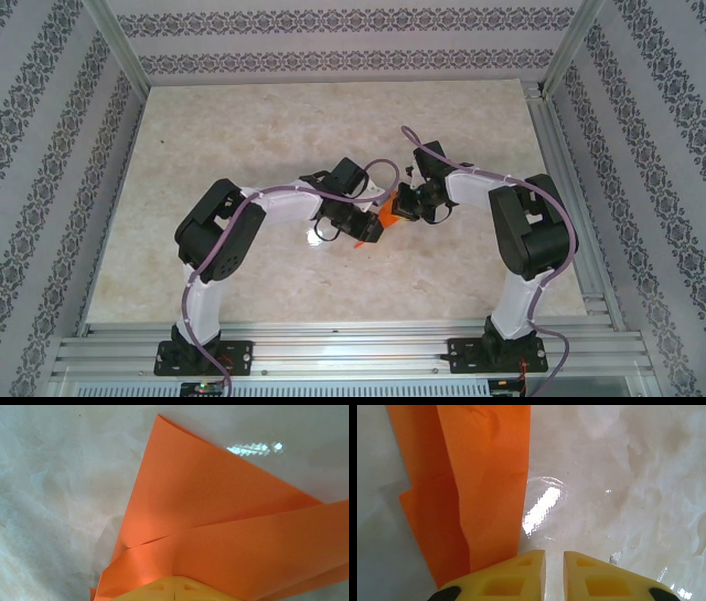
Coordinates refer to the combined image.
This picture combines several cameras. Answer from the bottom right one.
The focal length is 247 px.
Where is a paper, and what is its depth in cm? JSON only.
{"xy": [481, 477], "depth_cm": 8.7}
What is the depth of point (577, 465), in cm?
11.5
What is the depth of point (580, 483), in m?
0.116
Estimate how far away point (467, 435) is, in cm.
8.3
